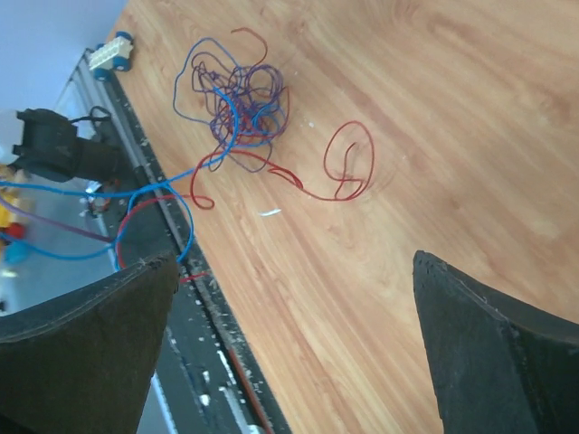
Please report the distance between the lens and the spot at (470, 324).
9.1 centimeters
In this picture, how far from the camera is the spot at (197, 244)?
50.7 centimeters
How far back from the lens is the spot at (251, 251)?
44.7 centimeters
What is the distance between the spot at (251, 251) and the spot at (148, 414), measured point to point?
26.6 centimeters
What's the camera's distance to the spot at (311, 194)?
40.5 centimeters
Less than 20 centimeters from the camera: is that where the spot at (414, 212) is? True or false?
false
